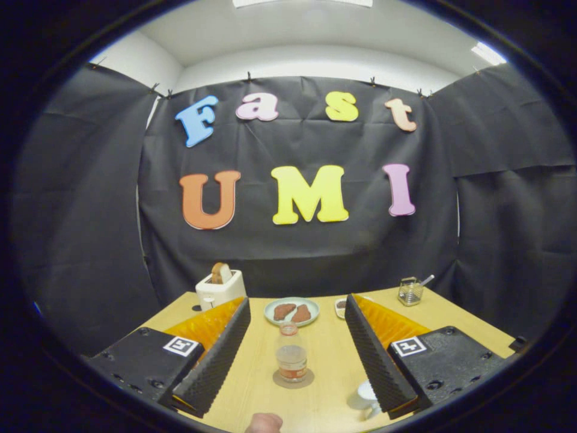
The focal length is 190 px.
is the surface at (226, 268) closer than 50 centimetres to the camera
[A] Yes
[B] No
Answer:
B
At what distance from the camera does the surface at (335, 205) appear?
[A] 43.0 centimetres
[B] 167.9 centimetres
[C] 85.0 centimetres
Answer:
C
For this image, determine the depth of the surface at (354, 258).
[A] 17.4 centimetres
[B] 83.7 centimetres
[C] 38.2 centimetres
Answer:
B
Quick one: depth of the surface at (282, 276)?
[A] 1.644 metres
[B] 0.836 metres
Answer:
B
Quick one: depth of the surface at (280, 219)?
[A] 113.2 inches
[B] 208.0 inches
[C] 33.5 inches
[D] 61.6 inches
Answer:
C
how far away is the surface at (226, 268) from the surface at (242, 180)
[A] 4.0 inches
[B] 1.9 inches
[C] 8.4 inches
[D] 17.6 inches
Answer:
D
